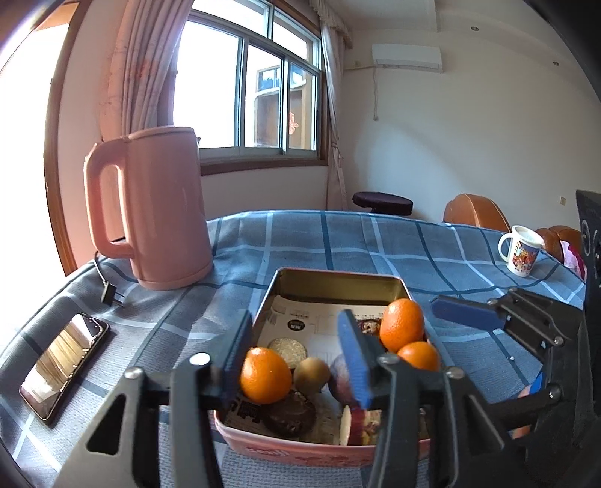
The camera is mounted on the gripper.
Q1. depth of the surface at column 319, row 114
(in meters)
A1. ~2.032 meters.

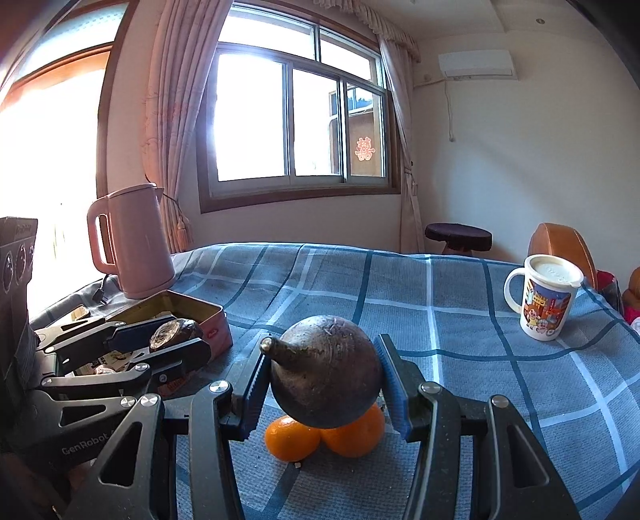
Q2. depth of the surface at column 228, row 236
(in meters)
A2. ~1.255 meters.

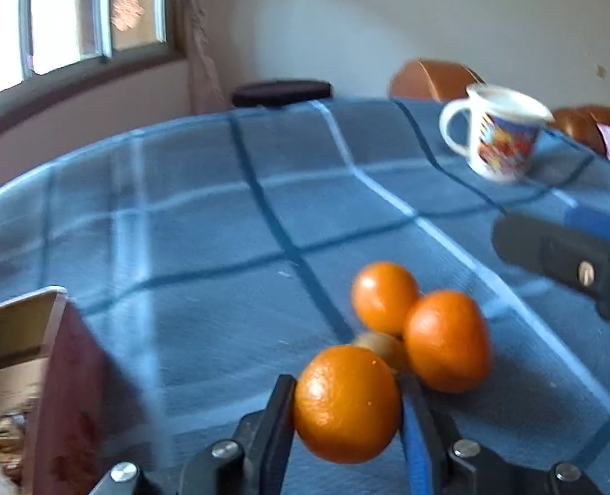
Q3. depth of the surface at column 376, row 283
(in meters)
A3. ~0.165 meters.

